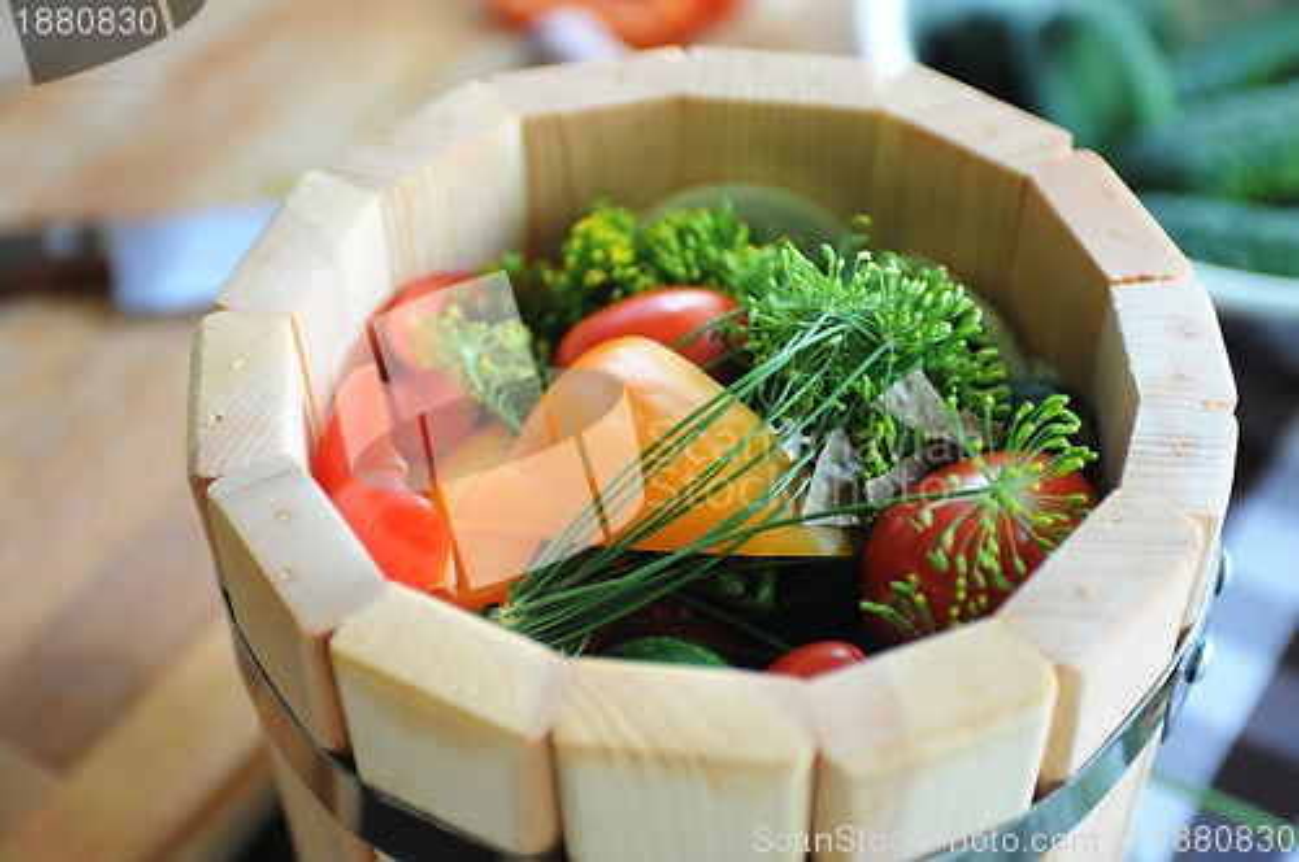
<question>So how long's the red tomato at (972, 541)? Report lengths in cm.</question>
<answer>6</answer>
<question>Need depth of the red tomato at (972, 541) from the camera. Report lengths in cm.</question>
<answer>65</answer>
